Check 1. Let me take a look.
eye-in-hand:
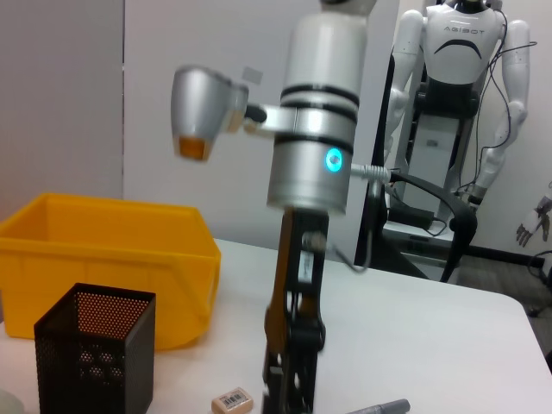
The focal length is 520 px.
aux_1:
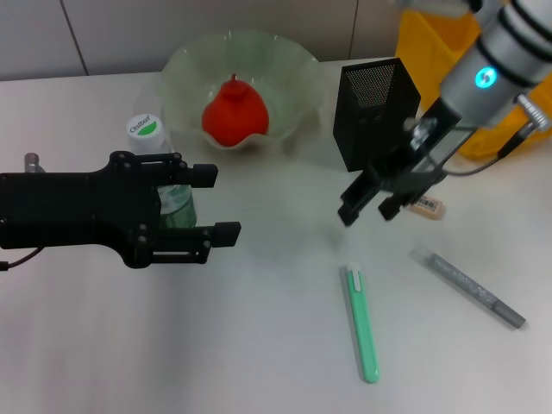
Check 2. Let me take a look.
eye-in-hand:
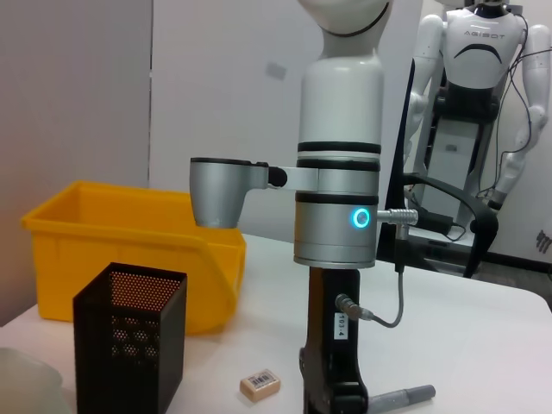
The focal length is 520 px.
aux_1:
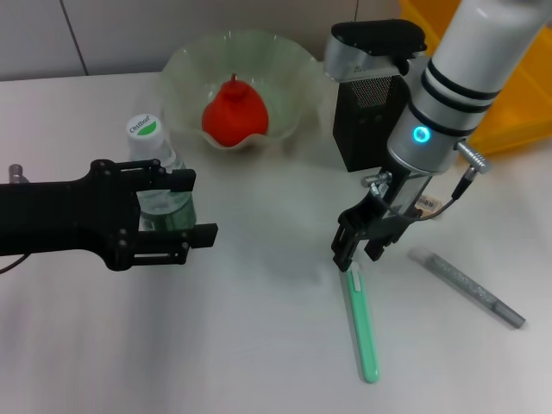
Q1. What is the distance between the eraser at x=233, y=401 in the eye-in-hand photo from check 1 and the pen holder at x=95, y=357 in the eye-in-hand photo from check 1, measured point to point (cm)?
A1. 14.1

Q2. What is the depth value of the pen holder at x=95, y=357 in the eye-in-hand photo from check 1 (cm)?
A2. 39.3

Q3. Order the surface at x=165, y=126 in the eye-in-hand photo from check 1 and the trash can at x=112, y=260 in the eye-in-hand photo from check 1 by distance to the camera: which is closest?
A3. trash can at x=112, y=260 in the eye-in-hand photo from check 1

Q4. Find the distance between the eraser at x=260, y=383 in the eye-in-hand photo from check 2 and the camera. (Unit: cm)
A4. 48.0

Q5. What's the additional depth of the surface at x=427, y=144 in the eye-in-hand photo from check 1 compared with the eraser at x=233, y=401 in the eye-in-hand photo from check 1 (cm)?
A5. 194.4

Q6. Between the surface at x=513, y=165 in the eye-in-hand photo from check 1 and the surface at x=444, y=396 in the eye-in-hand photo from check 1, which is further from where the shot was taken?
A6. surface at x=513, y=165 in the eye-in-hand photo from check 1

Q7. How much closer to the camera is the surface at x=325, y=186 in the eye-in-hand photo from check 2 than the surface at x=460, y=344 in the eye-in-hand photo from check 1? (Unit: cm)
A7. 26.0

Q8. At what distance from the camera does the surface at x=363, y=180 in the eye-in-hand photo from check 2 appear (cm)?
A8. 36.5

